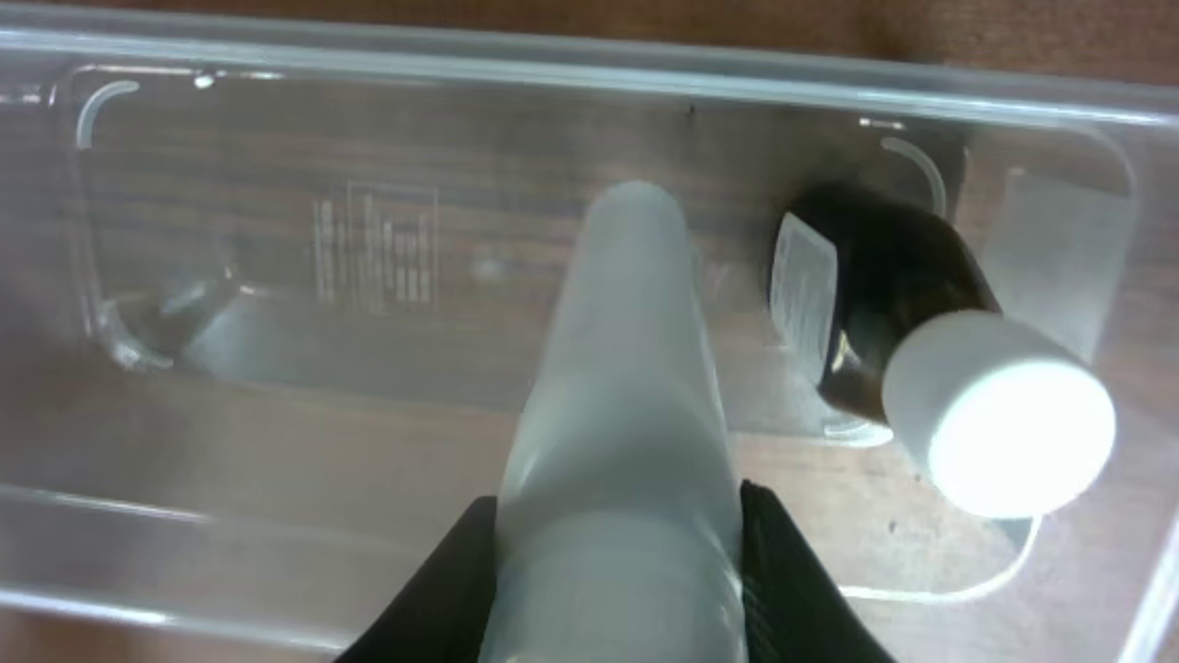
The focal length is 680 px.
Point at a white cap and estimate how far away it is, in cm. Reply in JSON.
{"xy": [996, 403], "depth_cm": 10.7}
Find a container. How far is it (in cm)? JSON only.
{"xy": [253, 207], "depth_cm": 22.9}
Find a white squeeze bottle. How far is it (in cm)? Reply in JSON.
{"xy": [620, 518], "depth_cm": 7.9}
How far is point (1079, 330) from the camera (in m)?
0.22
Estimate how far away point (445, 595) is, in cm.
6.7
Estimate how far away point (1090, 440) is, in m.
0.11
